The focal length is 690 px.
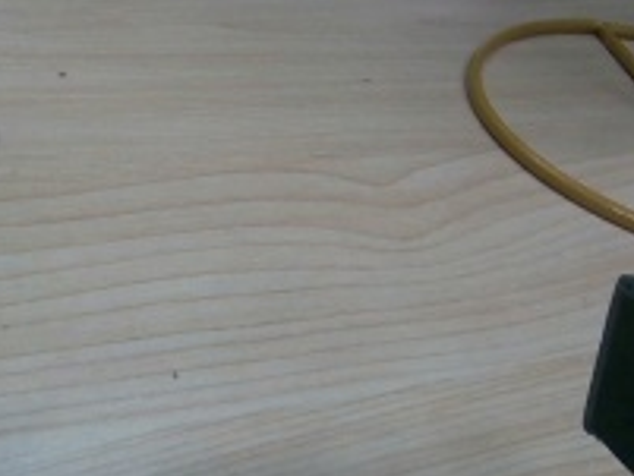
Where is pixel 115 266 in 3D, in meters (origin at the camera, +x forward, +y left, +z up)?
(0.176, 0.054, -0.007)

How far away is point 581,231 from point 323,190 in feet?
0.27

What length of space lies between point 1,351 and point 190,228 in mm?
65

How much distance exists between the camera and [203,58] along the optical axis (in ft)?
0.88

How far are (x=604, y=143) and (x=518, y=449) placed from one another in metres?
0.15

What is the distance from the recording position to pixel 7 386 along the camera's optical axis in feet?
0.47

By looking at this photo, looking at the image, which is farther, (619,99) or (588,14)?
(588,14)

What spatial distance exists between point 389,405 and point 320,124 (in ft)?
0.38

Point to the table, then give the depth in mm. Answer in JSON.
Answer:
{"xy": [190, 288], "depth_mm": 176}

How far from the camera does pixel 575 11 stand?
14.41 inches

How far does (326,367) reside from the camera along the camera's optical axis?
167mm

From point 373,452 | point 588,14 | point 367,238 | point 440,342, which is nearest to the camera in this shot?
point 373,452

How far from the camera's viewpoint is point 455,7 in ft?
1.13

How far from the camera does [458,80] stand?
290 millimetres

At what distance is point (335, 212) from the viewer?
0.21 m

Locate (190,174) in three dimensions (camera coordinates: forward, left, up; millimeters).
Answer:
(211, 40, 20)

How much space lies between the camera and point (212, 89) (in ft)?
0.82

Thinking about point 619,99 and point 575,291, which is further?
point 619,99
